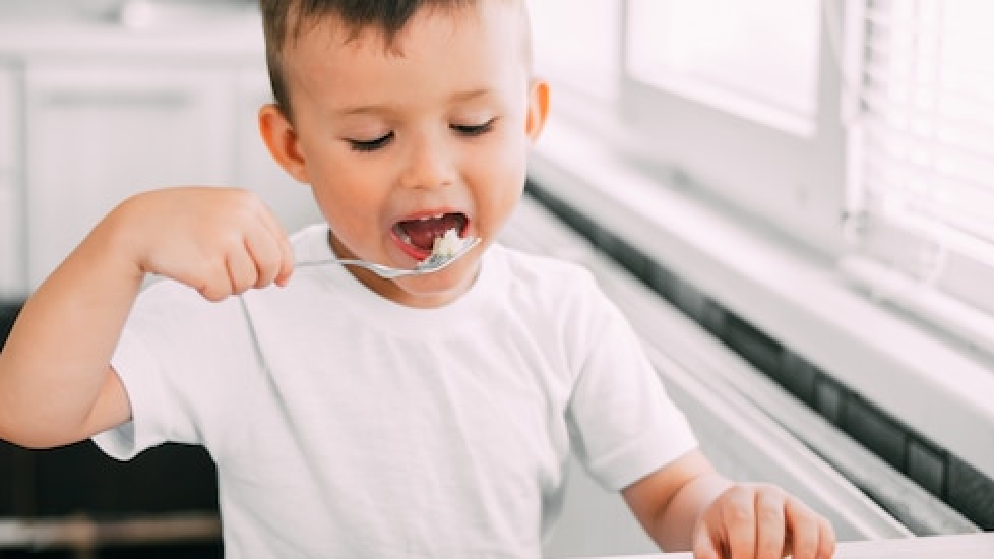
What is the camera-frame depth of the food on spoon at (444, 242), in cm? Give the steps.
Edge pixels: (425, 261), (461, 235)
Physical size across the view ~ 3.1 cm
Apparent size = sqrt((461 - 425)**2 + (261 - 235)**2) = 44 px
Focal length ~ 1580 px
Distance = focal length * physical size / apparent size = 1580 * 3.1 / 44 = 111.3 cm
